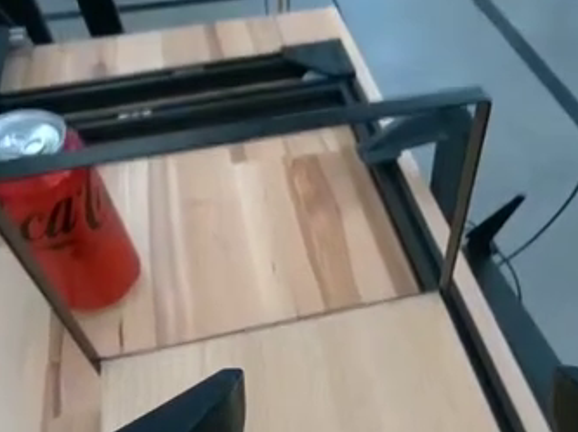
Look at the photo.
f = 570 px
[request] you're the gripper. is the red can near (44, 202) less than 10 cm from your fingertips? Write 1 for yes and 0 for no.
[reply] 0
